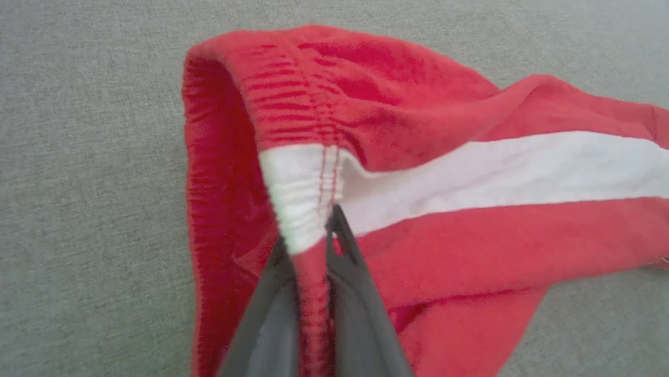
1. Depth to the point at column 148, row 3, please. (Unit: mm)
roughly 205 millimetres
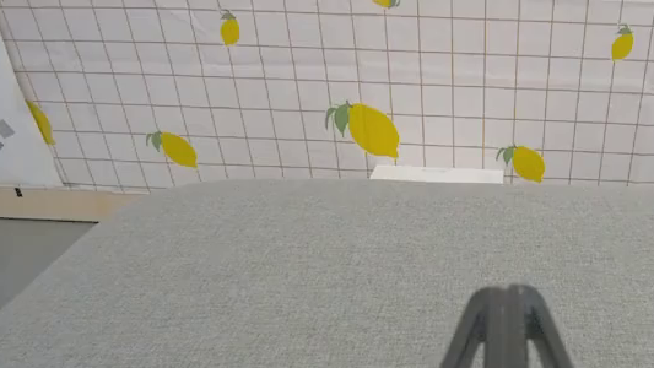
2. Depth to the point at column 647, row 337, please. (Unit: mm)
roughly 289 millimetres
